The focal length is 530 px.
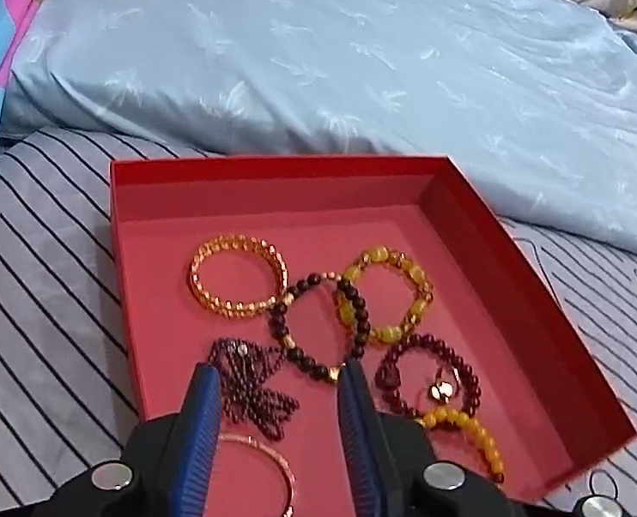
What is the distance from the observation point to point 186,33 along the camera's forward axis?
0.424m

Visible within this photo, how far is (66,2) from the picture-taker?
420mm

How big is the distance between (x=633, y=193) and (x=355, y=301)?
36.7 cm

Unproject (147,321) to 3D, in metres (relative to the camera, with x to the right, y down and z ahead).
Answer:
(-0.091, 0.035, 0.272)

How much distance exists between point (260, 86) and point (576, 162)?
1.044ft

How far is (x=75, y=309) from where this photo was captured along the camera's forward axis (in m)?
0.265

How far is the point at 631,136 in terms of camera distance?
58.7 cm

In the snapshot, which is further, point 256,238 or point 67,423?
point 256,238

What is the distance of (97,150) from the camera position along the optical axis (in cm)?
35.3

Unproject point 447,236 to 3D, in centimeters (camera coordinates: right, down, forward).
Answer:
(9.5, -1.6, 38.0)

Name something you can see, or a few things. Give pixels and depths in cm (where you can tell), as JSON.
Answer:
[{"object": "shallow red cardboard tray", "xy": [506, 311], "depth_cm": 33.3}, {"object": "striped grey bedsheet", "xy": [3, 334], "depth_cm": 23.9}, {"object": "tangled dark purple bead chain", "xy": [256, 390]}, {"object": "thin gold bangle", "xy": [256, 489]}]

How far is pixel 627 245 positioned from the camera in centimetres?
44.7

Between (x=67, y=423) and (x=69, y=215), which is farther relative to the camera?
(x=69, y=215)

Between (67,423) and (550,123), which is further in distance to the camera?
(550,123)

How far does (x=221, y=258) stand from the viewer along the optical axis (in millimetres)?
316

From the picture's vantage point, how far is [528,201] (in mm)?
419

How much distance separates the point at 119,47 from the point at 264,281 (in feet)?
0.781

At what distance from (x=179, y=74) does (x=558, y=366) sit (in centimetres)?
33.9
